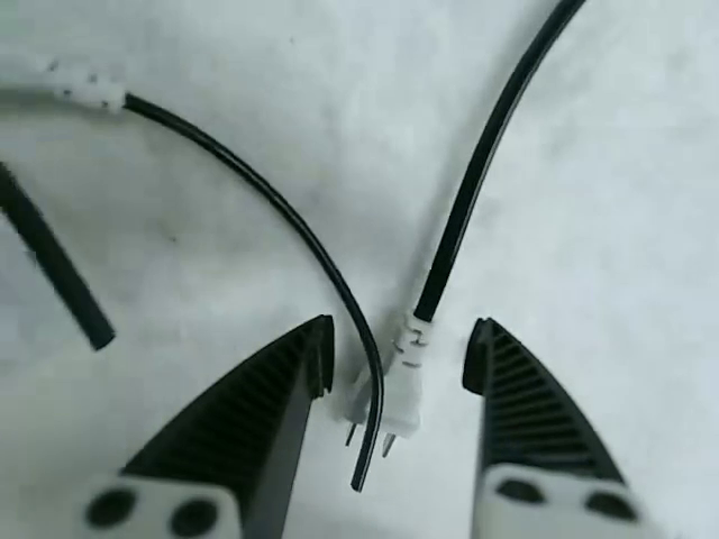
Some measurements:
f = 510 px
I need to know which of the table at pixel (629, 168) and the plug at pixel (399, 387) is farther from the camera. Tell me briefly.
Probably the plug.

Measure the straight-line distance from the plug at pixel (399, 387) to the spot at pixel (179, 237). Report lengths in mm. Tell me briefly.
Roughly 78 mm in a straight line.

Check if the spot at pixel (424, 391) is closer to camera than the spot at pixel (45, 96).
no

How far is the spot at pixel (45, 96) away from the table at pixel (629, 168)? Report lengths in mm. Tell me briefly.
Estimated: 147 mm.

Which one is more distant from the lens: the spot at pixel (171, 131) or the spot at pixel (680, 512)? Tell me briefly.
The spot at pixel (680, 512), it's more distant.

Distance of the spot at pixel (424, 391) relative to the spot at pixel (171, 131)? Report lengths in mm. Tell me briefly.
About 107 mm apart.

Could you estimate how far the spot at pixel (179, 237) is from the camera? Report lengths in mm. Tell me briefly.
The spot at pixel (179, 237) sits about 141 mm away.

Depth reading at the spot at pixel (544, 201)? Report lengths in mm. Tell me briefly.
I'd say 135 mm.

